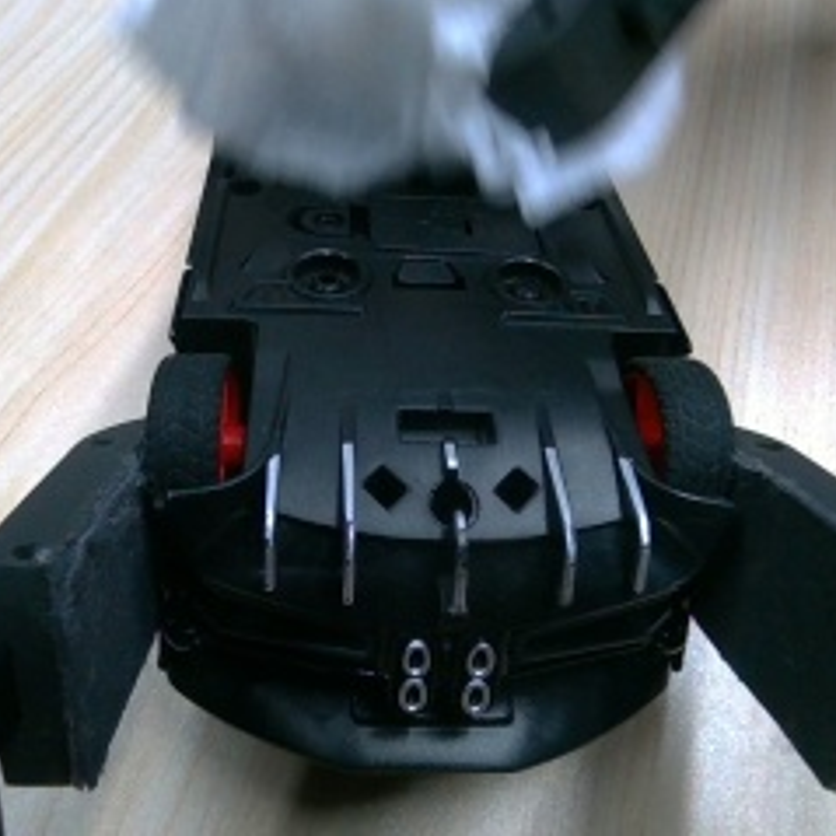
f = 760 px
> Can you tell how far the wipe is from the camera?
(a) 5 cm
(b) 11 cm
b
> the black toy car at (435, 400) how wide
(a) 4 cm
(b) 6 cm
b
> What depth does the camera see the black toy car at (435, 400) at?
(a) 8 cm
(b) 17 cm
a
